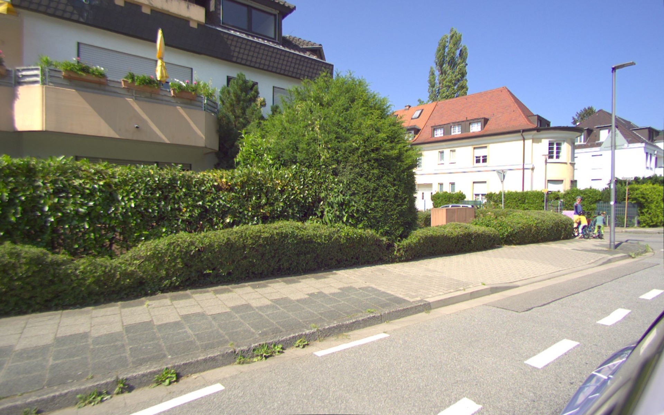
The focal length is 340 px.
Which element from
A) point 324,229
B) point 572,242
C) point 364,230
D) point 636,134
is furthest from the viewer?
point 636,134

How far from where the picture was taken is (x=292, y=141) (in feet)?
25.7

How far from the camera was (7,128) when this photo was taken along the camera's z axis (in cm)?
718

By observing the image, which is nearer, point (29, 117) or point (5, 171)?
point (5, 171)

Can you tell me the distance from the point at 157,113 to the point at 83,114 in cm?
148

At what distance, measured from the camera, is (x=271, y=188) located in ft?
22.8

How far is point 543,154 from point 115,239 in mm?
30829

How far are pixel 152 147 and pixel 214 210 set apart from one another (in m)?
4.87

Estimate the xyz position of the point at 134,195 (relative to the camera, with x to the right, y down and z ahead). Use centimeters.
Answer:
(-313, -12, 556)

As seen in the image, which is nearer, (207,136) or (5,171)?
(5,171)

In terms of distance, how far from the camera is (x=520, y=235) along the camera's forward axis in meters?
11.2

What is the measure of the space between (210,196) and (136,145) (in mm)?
4847

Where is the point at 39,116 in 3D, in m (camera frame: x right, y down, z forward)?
(-5.94, -1.72, 7.07)

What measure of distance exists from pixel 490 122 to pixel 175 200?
1261 inches

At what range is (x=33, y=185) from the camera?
16.1 feet

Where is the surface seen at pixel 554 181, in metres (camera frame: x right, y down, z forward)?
(18.35, -1.71, 27.75)

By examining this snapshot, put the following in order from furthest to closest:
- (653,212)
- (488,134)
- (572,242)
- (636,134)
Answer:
(636,134) → (488,134) → (653,212) → (572,242)

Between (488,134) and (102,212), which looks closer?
(102,212)

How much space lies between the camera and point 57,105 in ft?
23.5

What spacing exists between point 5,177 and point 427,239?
7775 millimetres

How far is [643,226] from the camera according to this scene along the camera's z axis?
20.0 meters

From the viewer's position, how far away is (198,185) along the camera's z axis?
6445mm

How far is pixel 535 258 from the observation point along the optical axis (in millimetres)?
8980
